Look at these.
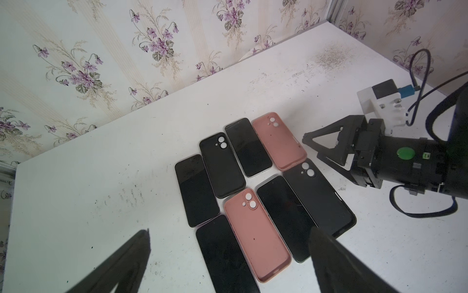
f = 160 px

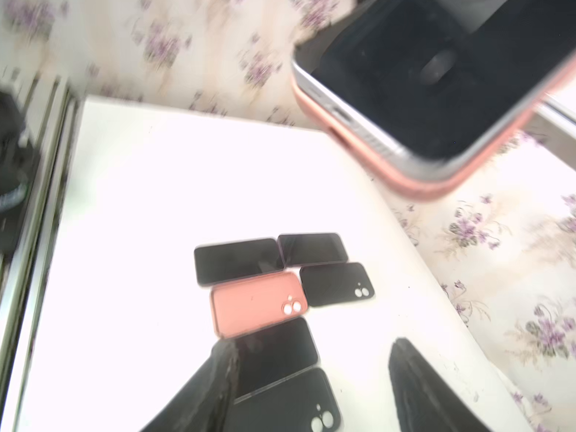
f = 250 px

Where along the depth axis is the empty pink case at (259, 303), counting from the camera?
40.2 cm
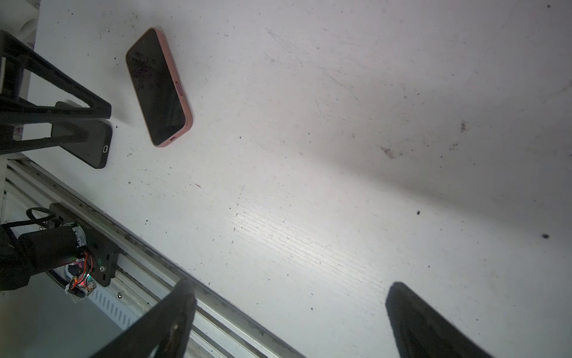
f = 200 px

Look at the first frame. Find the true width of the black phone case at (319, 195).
7.5 cm
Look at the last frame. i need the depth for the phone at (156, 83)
29.0 cm
